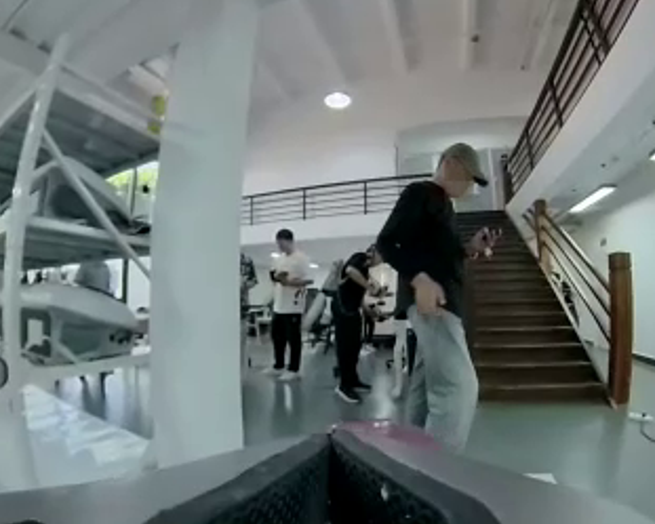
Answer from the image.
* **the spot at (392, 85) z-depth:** 6.57 m
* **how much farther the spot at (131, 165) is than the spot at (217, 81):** 0.23 m
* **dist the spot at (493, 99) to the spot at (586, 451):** 6.77 m
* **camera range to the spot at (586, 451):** 1.40 m
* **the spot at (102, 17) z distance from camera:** 1.45 m
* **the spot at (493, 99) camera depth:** 5.95 m
